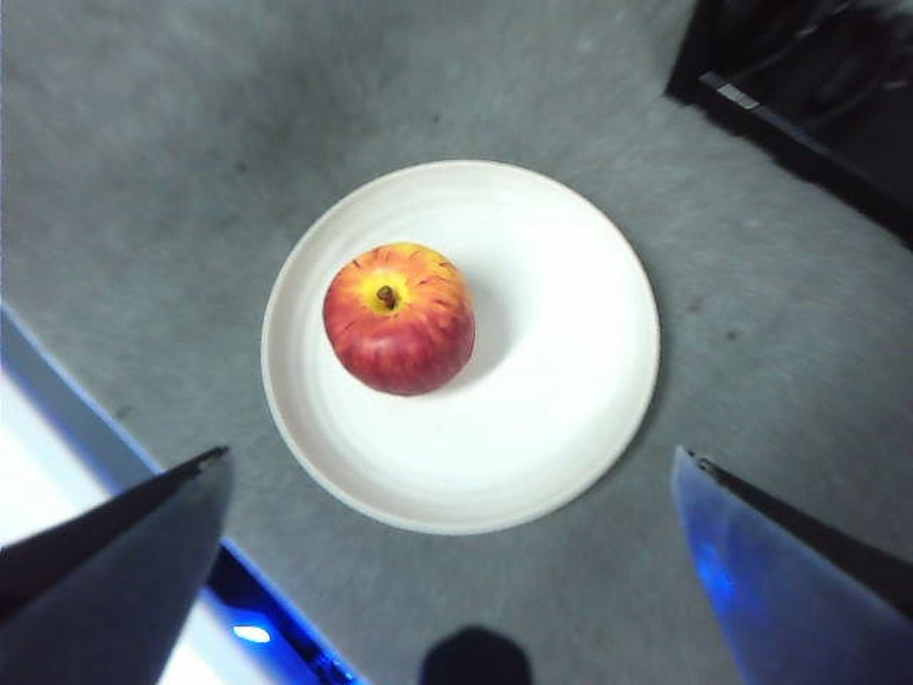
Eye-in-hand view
[INFO] end effector tip to the apple distance: 17 cm
[INFO] the plate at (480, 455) forward offset from the jaw tips along the approach axis: 18 cm
